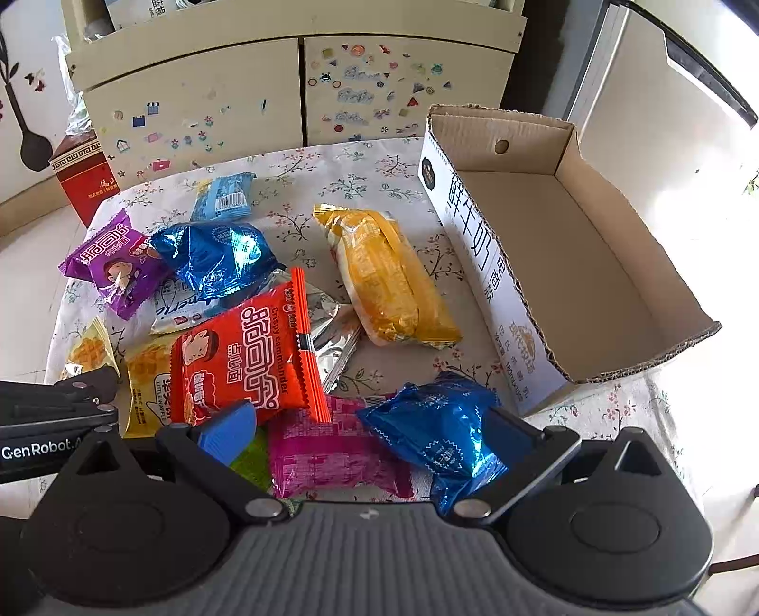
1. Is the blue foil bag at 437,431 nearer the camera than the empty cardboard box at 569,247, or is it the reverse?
blue foil bag
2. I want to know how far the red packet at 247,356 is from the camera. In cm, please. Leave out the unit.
19.0
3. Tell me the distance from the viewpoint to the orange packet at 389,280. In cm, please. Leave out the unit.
23.3
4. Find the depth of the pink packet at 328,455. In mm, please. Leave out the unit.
186
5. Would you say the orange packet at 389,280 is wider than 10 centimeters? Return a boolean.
false
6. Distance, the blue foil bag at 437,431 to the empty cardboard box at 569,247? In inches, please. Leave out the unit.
10.5
